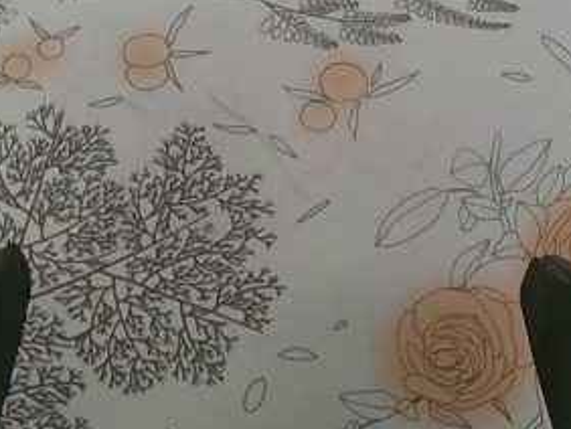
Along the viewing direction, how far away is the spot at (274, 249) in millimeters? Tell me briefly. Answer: Maybe 177 millimetres.
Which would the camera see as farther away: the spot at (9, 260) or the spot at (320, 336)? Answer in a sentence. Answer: The spot at (320, 336) is further away.
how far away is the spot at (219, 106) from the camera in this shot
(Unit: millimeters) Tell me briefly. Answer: Roughly 186 millimetres from the viewpoint.
